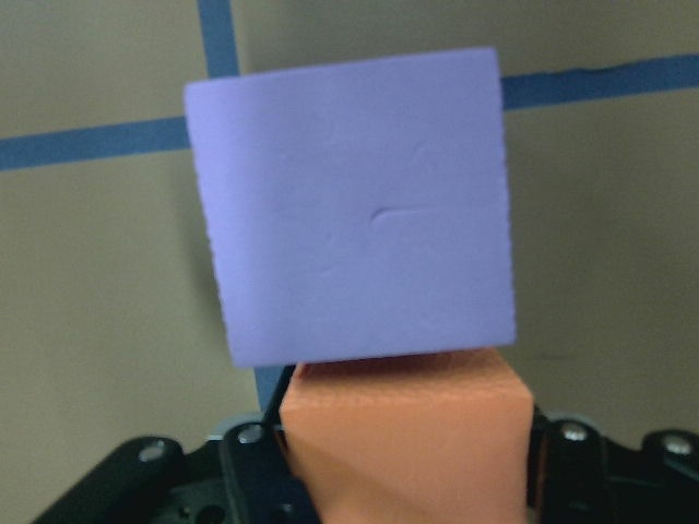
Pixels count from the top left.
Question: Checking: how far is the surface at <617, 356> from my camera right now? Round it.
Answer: 17 cm

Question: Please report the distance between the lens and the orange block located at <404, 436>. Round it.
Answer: 11 cm

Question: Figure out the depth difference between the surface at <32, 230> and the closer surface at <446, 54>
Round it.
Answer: 7 cm

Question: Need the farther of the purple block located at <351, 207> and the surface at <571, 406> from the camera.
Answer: The surface at <571, 406>

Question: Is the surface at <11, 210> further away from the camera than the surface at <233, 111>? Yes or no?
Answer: Yes

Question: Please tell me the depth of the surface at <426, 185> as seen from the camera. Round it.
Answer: 10 cm

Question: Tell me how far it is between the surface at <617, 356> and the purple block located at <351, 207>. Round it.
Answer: 12 cm

